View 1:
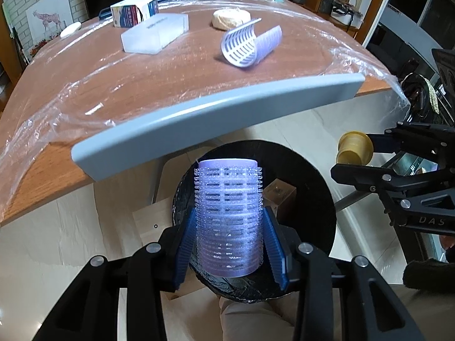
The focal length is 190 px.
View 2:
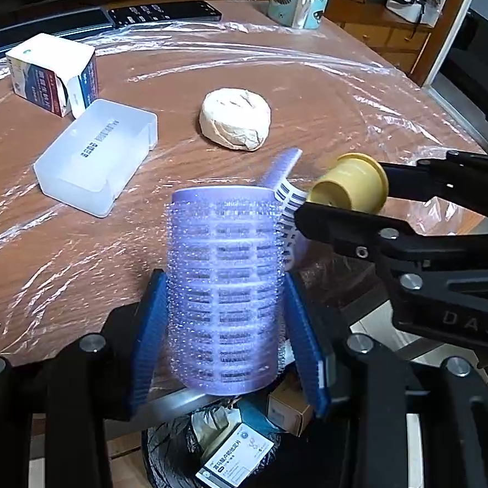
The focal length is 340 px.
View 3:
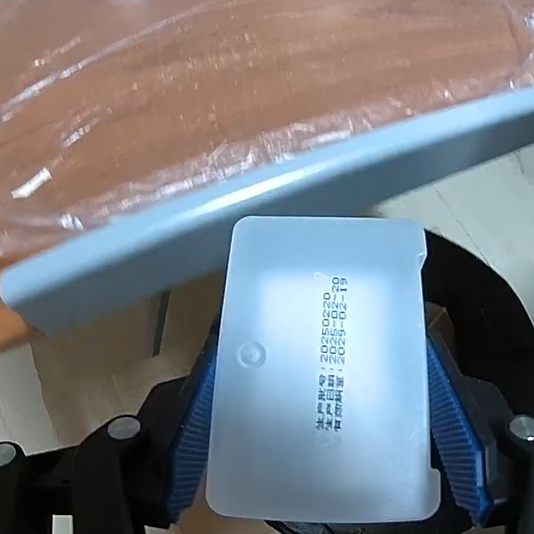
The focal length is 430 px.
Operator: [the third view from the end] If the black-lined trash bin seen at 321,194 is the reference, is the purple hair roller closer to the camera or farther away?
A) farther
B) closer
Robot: B
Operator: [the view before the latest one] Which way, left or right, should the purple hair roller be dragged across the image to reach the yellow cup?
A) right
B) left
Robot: A
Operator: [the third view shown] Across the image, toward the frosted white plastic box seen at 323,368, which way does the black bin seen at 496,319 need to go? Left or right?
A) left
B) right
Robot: A
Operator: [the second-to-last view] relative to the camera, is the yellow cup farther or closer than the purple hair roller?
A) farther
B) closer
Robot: A
